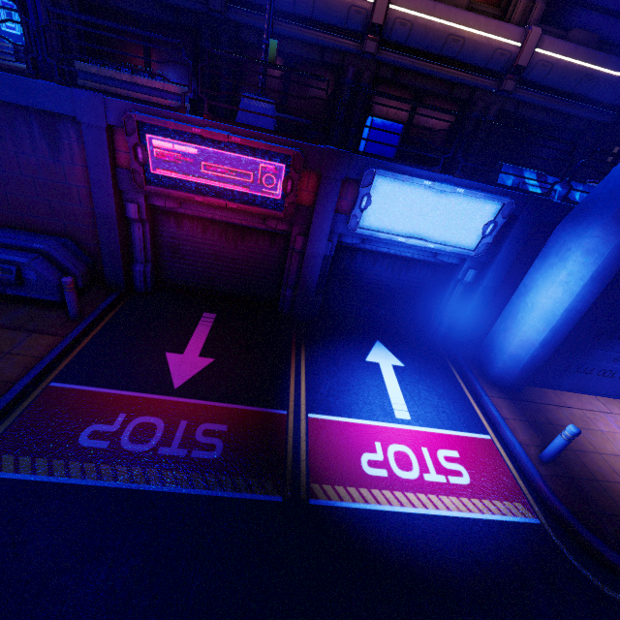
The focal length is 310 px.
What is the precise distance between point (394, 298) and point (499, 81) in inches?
342

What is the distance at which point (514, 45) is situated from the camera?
10.2 meters

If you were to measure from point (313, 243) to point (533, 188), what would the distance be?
620 cm

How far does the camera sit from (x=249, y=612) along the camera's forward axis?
12.8 feet

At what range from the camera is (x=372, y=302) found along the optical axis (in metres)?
10.2

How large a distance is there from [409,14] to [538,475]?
43.3ft

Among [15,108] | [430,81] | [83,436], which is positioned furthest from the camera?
[430,81]

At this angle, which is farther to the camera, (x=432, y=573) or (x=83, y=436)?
(x=83, y=436)

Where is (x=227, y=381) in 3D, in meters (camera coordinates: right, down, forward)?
(-1.88, 1.61, 7.02)

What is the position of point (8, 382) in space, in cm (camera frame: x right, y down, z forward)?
(-553, 132, 568)

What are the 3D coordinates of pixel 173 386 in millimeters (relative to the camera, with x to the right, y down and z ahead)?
(-2902, 1621, 6609)

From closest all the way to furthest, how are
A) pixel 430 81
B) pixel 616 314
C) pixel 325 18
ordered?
1. pixel 616 314
2. pixel 325 18
3. pixel 430 81

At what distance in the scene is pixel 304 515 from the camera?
4992 millimetres

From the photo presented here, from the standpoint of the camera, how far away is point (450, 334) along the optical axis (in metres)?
10.1

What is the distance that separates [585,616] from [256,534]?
5061mm

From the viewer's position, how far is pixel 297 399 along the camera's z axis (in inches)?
275

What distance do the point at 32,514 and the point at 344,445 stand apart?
4.94 meters

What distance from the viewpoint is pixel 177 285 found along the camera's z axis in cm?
976

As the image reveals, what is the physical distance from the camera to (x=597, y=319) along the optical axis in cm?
772

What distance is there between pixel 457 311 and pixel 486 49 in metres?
8.70

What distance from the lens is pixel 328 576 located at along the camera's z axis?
439cm

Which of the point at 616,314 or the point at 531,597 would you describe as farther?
the point at 616,314

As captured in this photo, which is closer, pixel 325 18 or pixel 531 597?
pixel 531 597
